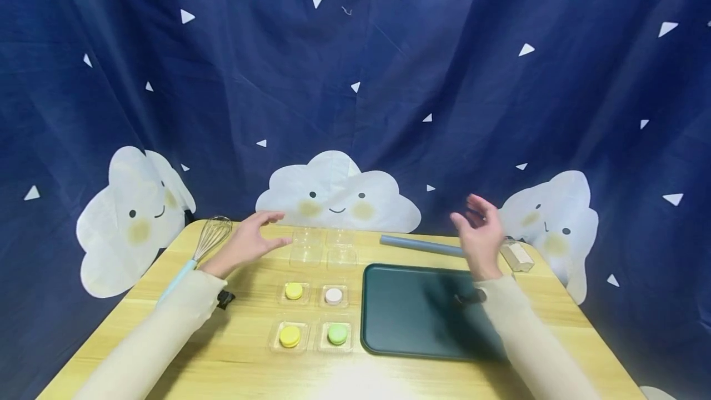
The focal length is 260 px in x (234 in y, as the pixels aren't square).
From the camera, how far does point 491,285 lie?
42.1 centimetres

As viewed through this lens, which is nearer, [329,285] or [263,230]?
[329,285]

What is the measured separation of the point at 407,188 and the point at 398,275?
24.5 centimetres

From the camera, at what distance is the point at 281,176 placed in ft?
2.218

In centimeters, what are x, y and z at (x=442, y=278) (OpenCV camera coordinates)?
(20.3, 21.1, 62.9)

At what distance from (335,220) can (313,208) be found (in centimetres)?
7.0

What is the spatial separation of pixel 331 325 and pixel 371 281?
137 millimetres

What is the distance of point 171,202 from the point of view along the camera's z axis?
2.265 feet

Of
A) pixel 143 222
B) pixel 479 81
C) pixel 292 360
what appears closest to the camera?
pixel 292 360

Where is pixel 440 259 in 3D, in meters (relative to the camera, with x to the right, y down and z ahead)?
(0.218, 0.175, 0.690)

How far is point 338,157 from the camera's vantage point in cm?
63.6

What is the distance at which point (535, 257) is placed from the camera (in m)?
0.705

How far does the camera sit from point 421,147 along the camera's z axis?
61.5 centimetres

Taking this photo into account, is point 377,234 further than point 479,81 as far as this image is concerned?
Yes

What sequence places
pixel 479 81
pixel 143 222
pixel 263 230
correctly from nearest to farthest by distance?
pixel 479 81
pixel 143 222
pixel 263 230

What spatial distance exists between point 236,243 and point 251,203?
291 mm

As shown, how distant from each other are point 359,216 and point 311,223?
0.450ft

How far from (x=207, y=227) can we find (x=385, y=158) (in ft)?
1.634

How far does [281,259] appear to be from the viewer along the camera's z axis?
653 millimetres

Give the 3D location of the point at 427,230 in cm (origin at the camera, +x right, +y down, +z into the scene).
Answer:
(20.4, 10.0, 76.3)

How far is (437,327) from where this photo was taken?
530mm

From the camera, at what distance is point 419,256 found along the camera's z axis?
2.260 feet

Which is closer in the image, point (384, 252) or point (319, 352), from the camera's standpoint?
point (319, 352)
